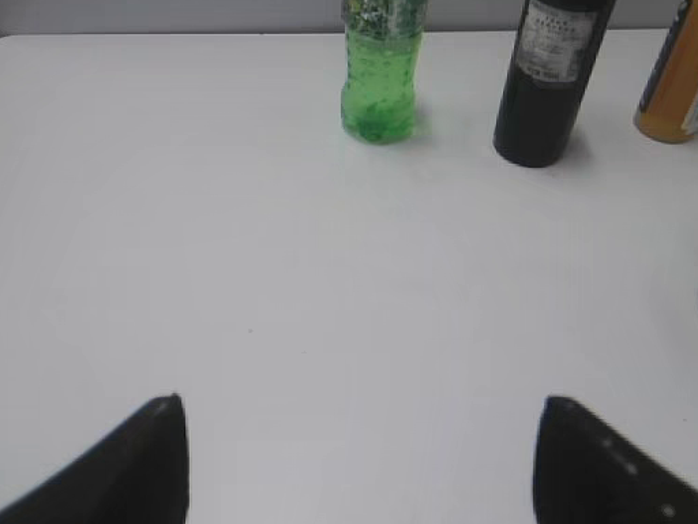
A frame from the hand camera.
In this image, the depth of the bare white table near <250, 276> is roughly 0.420 m.
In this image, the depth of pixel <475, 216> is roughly 0.467 m.
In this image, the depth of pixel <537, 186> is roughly 0.493 m.
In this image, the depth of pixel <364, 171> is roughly 0.500 m.
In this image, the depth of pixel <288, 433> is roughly 0.343 m.
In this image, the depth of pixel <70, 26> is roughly 0.636 m.
